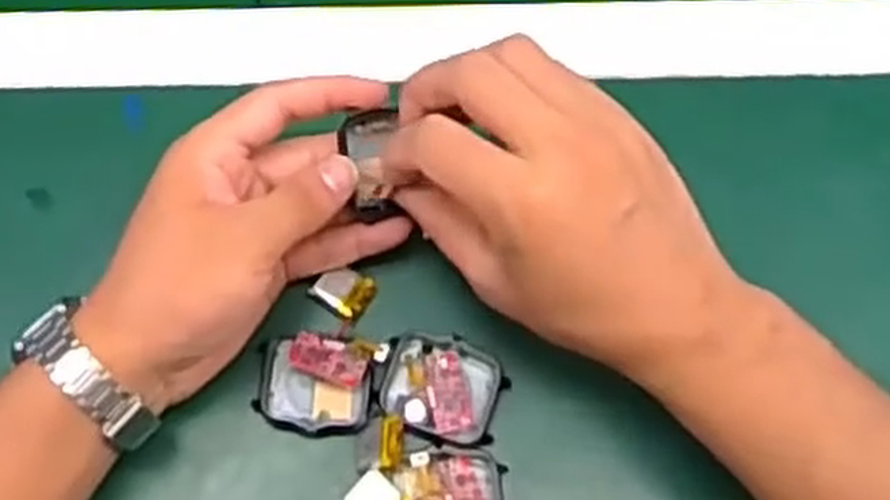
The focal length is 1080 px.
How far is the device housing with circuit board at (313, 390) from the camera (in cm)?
43.2
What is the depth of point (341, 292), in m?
0.447
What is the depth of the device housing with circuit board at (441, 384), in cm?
42.9
